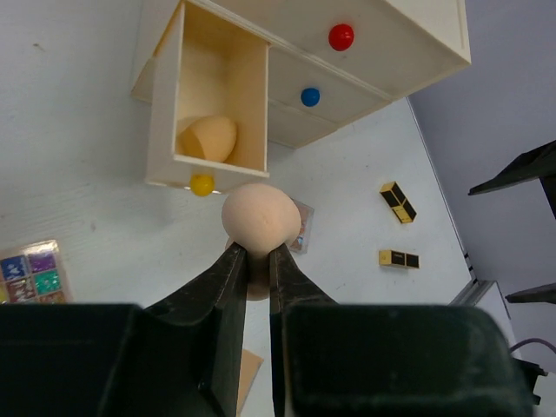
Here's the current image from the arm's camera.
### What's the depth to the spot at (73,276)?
approx. 0.306 m

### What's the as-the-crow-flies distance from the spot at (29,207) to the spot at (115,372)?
approx. 0.326 m

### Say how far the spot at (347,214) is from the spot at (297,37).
approx. 0.304 m

